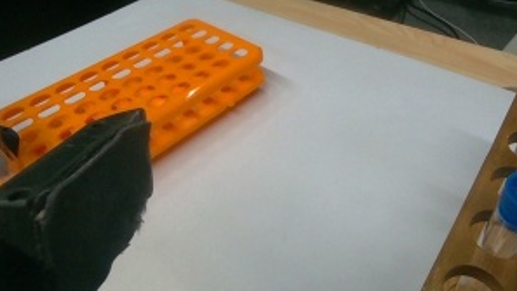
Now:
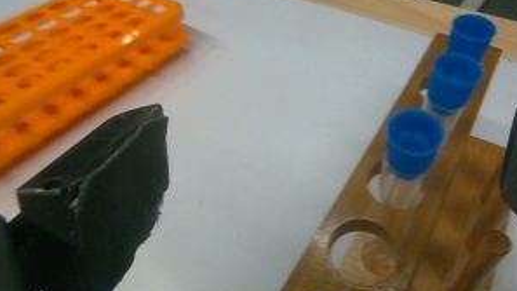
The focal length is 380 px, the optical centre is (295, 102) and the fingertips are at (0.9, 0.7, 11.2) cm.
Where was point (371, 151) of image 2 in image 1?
[470, 201]
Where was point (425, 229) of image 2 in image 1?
out of view
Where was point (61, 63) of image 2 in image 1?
[157, 99]
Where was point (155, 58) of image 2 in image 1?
[236, 96]
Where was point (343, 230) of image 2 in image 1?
[451, 274]
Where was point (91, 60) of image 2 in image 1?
[183, 97]
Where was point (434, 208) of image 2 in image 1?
out of view
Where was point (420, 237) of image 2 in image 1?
out of view
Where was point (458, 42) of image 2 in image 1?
out of view
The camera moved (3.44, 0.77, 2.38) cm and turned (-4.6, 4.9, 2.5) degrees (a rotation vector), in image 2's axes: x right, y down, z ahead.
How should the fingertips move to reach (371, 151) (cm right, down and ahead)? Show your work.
Same point in image 1: (470, 201)
Lens distortion: small
With the camera's turn undone = (470, 201) rotated by (4.6, -4.9, -2.5) degrees = (433, 160)
Parallax in x = 433 - 371 = 62 px
Pixels from centre = 433 - 295 = 138 px
Depth = (focal length * move right - pixels from centre * move ahead) / parallax = (380 * 3.44 - 138 * 2.38) / 62 = (1307.2 - 328.44) / 62 = 978.76 / 62 = 15.8 cm
Right of the camera = (x - centre x) * depth / focal length = (371 - 295) * 15.8 / 380 = 3.2 cm
Down from the camera = (y - centre y) * depth / focal length = (151 - 102) * 15.8 / 380 = 2.0 cm
Offset = (right, down, depth) - fingertips = (3.2, 2.0, 15.8) - (0.9, 0.7, 11.2) = (2.3, 1.3, 4.6) cm
Between the fingers? no
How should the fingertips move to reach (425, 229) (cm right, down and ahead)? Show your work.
Same point in image 1: out of view, so can't triangulate
Estimated depth ~ 12.9 cm
Right of the camera = (x - centre x) * depth / focal length = (425 - 295) * 12.9 / 380 = 4.4 cm
Down from the camera = (y - centre y) * depth / focal length = (229 - 102) * 12.9 / 380 = 4.3 cm
Offset = (right, down, depth) - fingertips = (4.4, 4.3, 12.9) - (0.9, 0.7, 11.2) = (3.5, 3.6, 1.7) cm
Between the fingers? no
